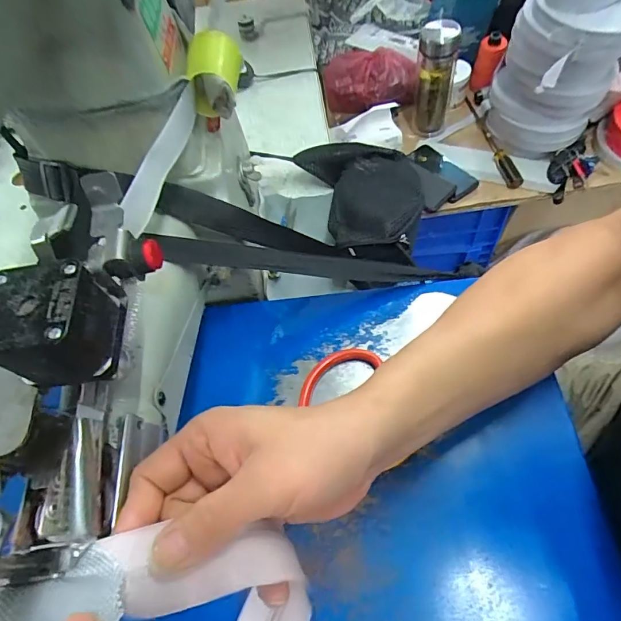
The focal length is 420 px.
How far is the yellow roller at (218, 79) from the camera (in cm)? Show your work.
Edge pixels: (216, 29), (213, 118)
Physical size ≈ 7.0 cm
Size in the image = √((216 − 213)² + (118 − 29)²) = 89 px
Distance = focal length × physical size / size in the image = 420 × 7.0 / 89 = 33.0 cm
